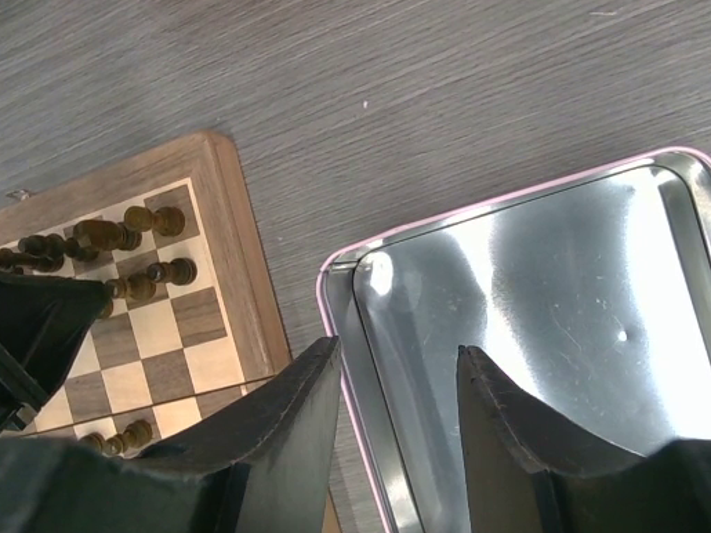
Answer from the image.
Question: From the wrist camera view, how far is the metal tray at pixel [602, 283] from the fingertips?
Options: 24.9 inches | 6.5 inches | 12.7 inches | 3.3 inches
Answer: 6.5 inches

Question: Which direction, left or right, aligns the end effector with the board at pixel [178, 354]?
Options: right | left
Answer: left

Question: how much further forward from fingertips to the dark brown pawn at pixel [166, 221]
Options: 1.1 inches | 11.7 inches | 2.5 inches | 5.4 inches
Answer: 5.4 inches

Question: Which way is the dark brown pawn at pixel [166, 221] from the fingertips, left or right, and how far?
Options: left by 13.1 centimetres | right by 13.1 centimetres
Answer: left by 13.1 centimetres

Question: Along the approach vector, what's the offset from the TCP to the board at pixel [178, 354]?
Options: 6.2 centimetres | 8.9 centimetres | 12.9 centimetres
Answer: 8.9 centimetres

